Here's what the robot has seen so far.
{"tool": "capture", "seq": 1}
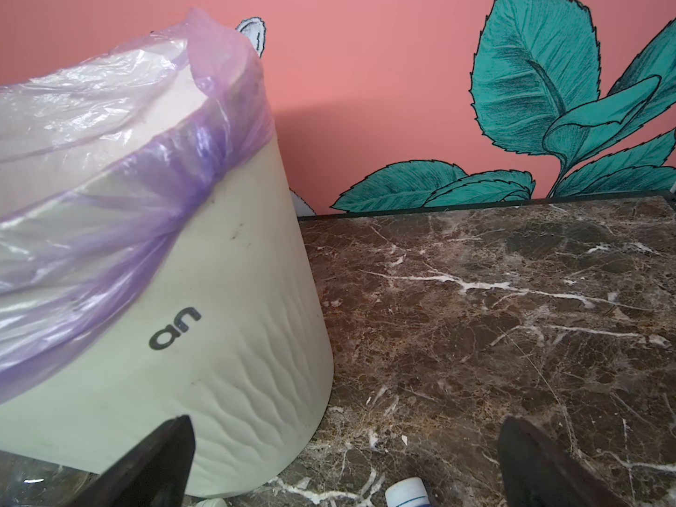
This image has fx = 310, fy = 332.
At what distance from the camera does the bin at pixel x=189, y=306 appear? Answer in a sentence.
The bin at pixel x=189, y=306 is at a depth of 142 millimetres.
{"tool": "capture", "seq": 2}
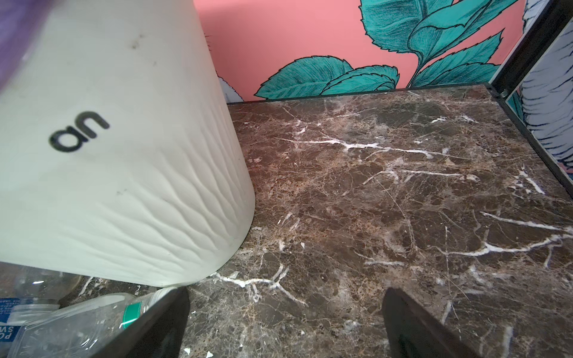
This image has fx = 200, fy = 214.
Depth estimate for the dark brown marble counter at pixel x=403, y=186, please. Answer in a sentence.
The estimated depth of the dark brown marble counter at pixel x=403, y=186 from the camera is 313 millimetres.
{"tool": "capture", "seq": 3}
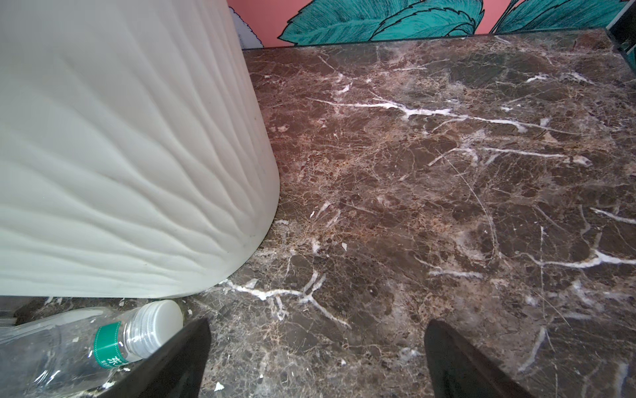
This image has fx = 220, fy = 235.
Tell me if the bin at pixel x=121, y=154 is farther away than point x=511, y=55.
No
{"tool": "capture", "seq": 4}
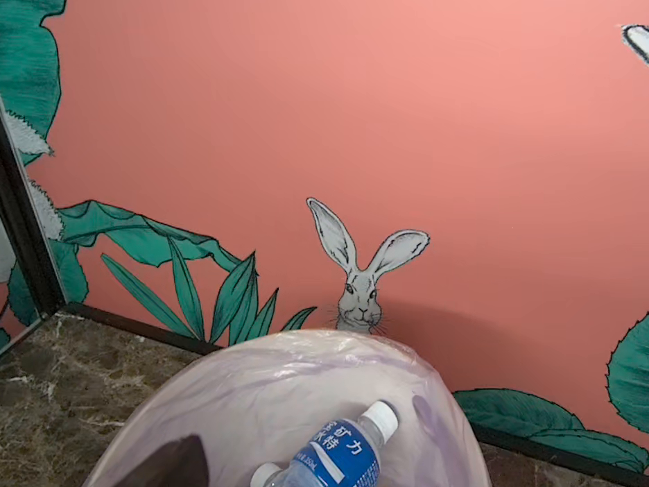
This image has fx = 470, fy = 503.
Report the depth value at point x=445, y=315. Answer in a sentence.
Measured from the camera, point x=445, y=315 is 636 millimetres away.
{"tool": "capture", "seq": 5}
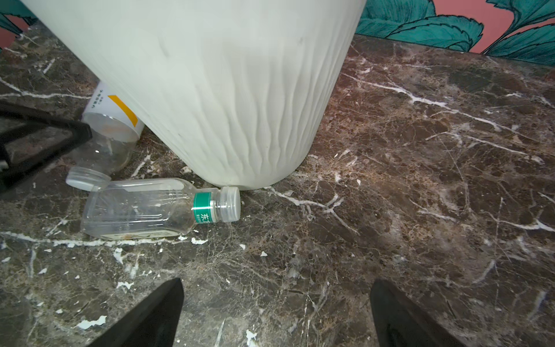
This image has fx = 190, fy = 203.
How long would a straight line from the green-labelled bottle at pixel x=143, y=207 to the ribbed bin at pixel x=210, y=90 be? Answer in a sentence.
The ribbed bin at pixel x=210, y=90 lies at a distance from the green-labelled bottle at pixel x=143, y=207 of about 164 millimetres.
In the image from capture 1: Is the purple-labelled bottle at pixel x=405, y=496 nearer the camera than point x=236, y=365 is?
No
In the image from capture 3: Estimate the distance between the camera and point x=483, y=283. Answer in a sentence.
The distance from the camera to point x=483, y=283 is 206 millimetres.
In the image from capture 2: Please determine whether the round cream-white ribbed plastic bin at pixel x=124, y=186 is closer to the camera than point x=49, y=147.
No
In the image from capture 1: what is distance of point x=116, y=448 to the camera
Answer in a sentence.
The camera is separated from point x=116, y=448 by 168 millimetres.
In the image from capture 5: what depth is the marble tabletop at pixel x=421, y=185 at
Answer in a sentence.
The camera's distance to the marble tabletop at pixel x=421, y=185 comes out to 278 millimetres.
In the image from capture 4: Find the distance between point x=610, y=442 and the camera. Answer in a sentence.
The estimated depth of point x=610, y=442 from the camera is 633 millimetres.
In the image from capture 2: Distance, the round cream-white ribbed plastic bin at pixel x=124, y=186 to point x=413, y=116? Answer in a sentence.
A string stretched from the round cream-white ribbed plastic bin at pixel x=124, y=186 to point x=413, y=116 would measure 454 millimetres.
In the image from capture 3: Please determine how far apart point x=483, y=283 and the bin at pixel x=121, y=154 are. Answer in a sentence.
As the crow flies, point x=483, y=283 to the bin at pixel x=121, y=154 is 274 millimetres.
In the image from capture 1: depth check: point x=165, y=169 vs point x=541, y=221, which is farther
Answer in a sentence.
Between point x=165, y=169 and point x=541, y=221, the greater distance from the camera belongs to point x=541, y=221.
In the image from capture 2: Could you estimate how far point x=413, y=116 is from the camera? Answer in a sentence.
The camera's distance to point x=413, y=116 comes out to 386 millimetres.
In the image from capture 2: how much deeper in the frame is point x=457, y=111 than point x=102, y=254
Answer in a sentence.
Along the optical axis, point x=457, y=111 is offset behind point x=102, y=254 by 229 millimetres.
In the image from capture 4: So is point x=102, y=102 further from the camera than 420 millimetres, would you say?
Yes
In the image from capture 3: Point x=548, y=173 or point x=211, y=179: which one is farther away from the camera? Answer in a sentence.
From the camera's viewpoint, the farther of point x=548, y=173 and point x=211, y=179 is point x=548, y=173.
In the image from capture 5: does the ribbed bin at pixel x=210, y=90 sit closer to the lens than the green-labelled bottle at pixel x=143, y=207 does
Yes
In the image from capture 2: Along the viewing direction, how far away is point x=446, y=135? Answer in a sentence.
The z-distance from the camera to point x=446, y=135 is 352 millimetres.
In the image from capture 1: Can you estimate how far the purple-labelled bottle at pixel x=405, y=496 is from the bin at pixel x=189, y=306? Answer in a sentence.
As the crow flies, the bin at pixel x=189, y=306 to the purple-labelled bottle at pixel x=405, y=496 is 215 millimetres.
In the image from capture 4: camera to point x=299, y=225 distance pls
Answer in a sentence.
The distance between the lens and point x=299, y=225 is 655 millimetres.
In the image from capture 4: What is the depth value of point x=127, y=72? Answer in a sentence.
The range from the camera to point x=127, y=72 is 631 millimetres.
